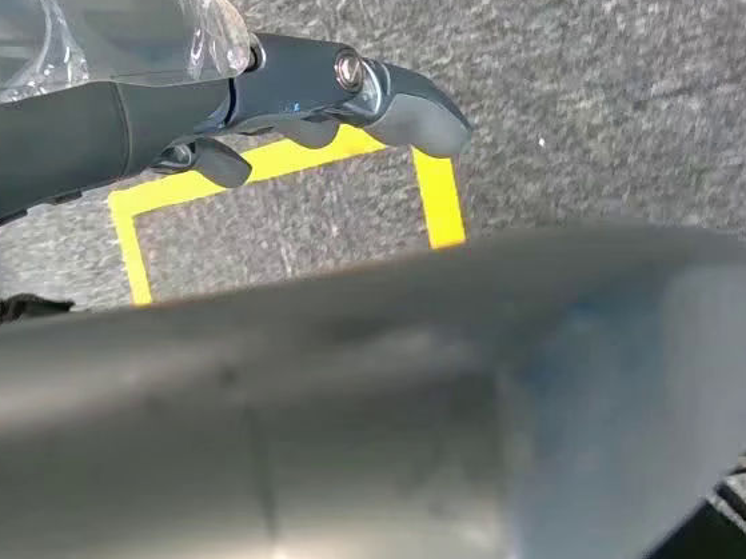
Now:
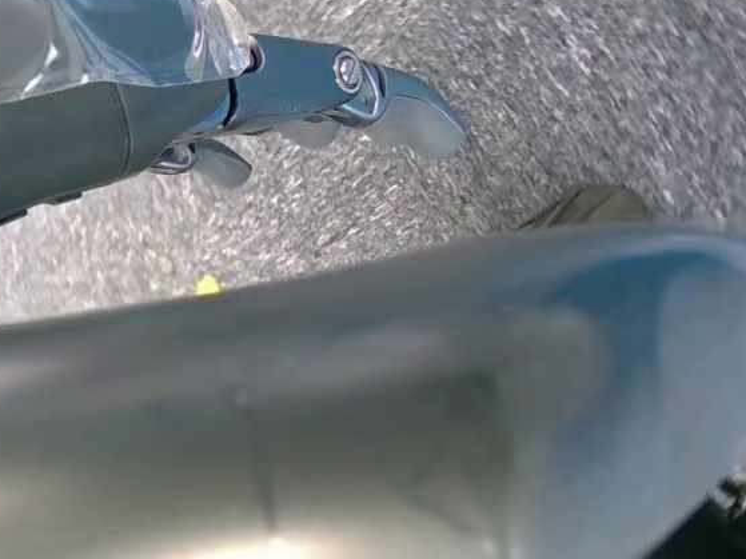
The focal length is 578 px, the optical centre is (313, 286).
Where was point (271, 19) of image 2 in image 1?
out of view
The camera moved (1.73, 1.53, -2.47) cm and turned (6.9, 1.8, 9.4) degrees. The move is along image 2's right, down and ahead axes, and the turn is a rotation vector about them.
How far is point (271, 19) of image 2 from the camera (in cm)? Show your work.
In image 1: out of view, so can't triangulate
Estimated depth: about 69.0 cm
